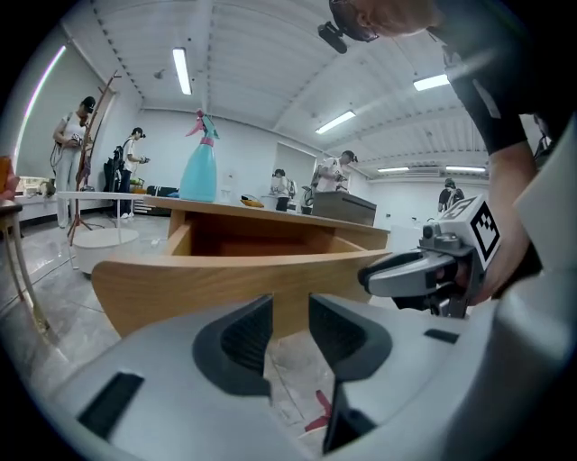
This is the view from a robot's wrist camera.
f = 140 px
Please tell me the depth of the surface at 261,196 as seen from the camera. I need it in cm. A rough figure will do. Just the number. 357
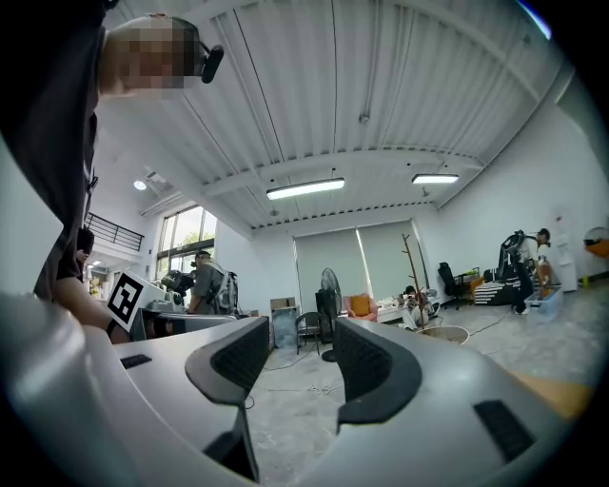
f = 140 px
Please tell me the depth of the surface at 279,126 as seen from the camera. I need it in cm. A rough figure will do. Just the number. 133
